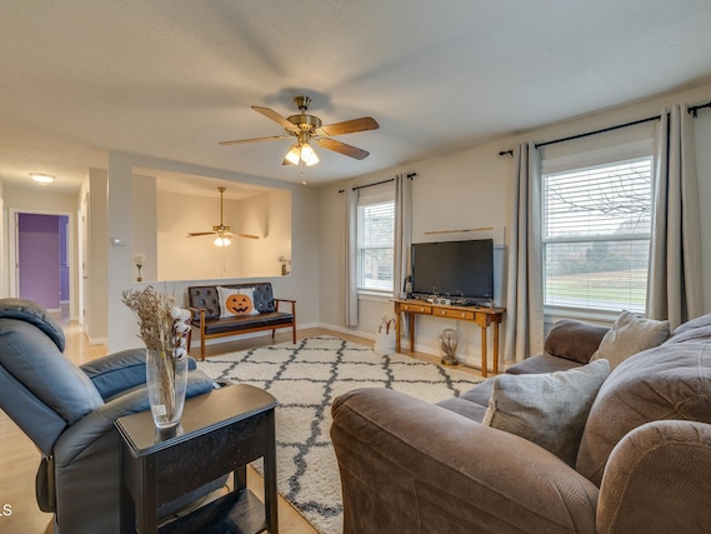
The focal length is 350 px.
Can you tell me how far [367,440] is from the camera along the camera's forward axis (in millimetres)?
1075

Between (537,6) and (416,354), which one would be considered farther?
(416,354)

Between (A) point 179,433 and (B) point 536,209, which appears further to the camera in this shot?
(B) point 536,209

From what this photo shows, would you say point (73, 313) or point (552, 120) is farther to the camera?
point (73, 313)

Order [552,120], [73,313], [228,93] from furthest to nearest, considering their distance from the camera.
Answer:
[73,313] → [552,120] → [228,93]

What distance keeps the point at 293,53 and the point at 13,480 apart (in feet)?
9.37

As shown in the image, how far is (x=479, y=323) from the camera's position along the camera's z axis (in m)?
3.57

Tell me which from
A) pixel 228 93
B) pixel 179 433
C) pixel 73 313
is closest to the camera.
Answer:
pixel 179 433

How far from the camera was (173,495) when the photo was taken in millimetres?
1178

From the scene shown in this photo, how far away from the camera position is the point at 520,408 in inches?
39.9

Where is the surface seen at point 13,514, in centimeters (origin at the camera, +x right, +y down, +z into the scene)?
(-160, 115, 161)

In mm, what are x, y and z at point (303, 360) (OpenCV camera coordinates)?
(-608, 1075, 4043)

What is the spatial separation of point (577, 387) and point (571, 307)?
2.61 meters

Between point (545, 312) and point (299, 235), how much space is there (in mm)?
3791

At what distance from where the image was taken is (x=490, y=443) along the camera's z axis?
890 millimetres

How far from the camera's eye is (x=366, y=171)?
5.08 meters

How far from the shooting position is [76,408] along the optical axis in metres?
1.32

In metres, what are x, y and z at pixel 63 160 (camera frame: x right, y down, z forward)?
(-3.65, -1.32, 4.31)

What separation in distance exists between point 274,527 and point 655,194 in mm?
3373

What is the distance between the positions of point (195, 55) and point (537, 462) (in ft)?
8.51

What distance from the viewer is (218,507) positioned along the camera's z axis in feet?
5.07

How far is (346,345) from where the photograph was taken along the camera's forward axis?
474 cm

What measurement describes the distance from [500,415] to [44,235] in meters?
10.1
